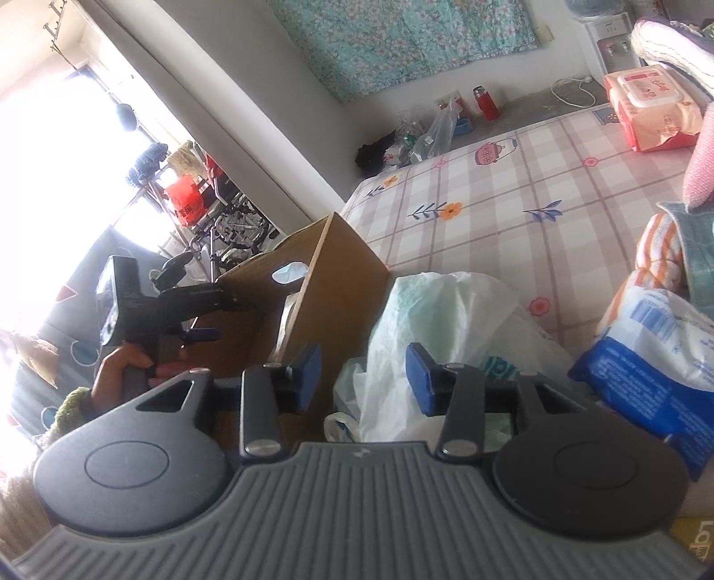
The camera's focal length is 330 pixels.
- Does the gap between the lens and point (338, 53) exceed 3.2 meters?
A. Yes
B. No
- B
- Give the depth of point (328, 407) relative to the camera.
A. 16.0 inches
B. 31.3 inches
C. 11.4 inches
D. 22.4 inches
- C
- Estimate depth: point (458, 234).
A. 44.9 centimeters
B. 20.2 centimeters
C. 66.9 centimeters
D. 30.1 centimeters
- A
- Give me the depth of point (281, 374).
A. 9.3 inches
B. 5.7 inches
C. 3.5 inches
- C
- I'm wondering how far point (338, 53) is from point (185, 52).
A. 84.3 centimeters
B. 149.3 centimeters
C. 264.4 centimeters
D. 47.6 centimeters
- A
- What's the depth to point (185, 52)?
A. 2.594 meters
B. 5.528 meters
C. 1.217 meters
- C
